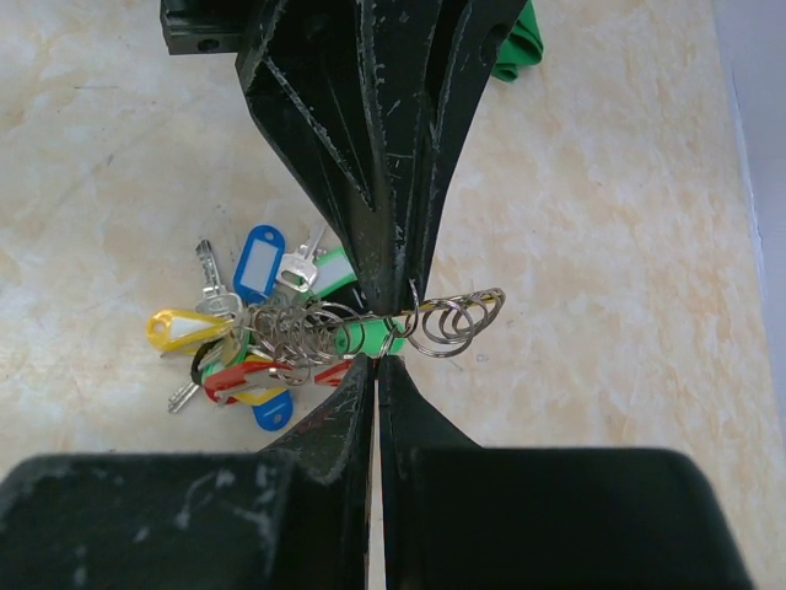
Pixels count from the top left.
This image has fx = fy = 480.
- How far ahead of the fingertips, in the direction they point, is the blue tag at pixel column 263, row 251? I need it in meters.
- 0.120 m
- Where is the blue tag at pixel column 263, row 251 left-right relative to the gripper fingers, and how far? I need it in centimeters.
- left 7.1 cm
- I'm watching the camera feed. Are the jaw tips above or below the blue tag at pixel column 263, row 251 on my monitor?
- below
